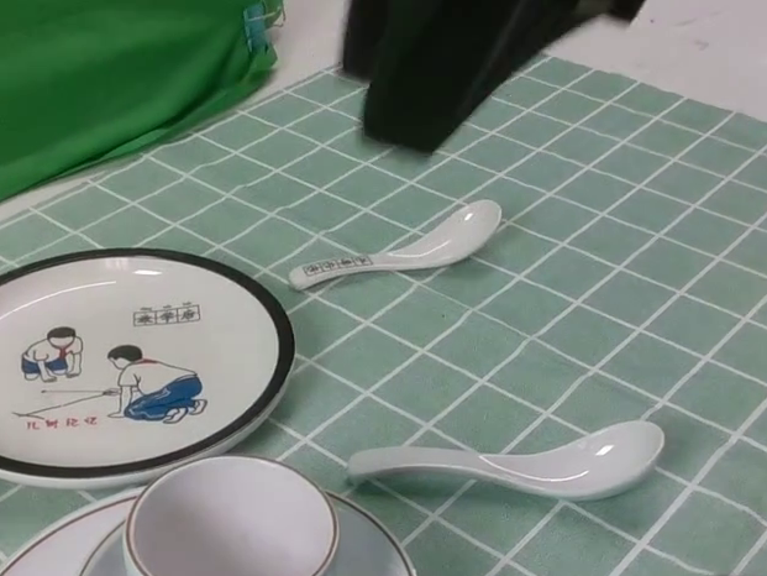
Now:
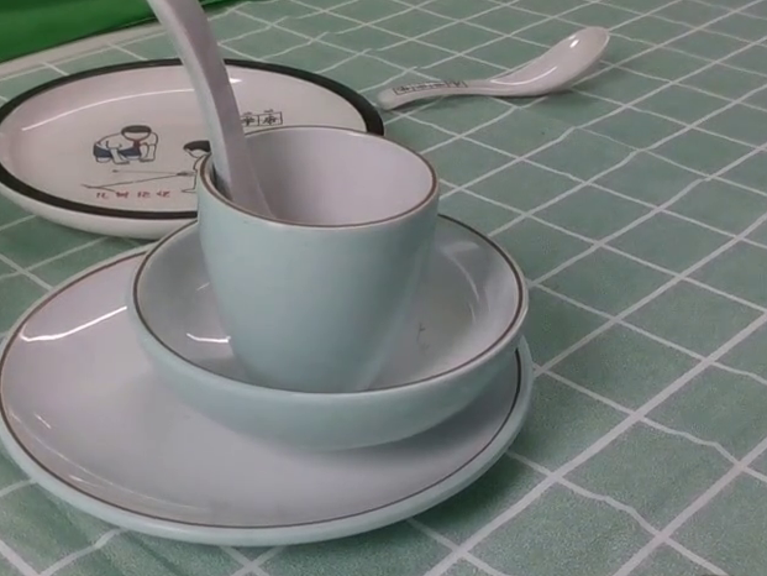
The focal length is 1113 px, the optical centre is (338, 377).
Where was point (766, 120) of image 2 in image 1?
[645, 292]
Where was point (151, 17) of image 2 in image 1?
[68, 172]
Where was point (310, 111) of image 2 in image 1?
[224, 311]
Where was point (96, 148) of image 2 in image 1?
[24, 362]
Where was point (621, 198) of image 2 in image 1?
[513, 400]
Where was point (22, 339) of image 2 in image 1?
out of view
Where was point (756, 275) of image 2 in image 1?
[631, 496]
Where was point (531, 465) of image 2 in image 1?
out of view
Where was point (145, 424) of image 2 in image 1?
out of view
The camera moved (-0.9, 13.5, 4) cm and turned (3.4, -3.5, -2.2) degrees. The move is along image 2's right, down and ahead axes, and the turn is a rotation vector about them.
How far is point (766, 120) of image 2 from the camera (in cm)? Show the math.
Match in image 1: (645, 292)
Lens distortion: small
Without the rotation = (645, 292) rotated by (-3.4, 3.5, 2.2) degrees = (720, 371)
Shift in y = 371 - 120 = 251 px
Pixels from centre = 371 - 377 = -6 px
Depth = (focal length * move down - pixels from centre * move ahead) / shift = (1113 * 13.5 - (-6) * 4) / 251 = (15025.5 - (-24)) / 251 = 15049.5 / 251 = 60.0 cm
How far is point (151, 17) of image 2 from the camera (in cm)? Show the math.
Match in image 1: (68, 172)
Lens distortion: small
Without the rotation = (68, 172) rotated by (-3.4, 3.5, 2.2) degrees = (148, 233)
Shift in y = 233 - 17 = 216 px
Pixels from centre = 233 - 377 = -144 px
Depth = (focal length * move down - pixels from centre * move ahead) / shift = (1113 * 13.5 - (-144) * 4) / 216 = (15025.5 - (-576)) / 216 = 15601.5 / 216 = 72.2 cm
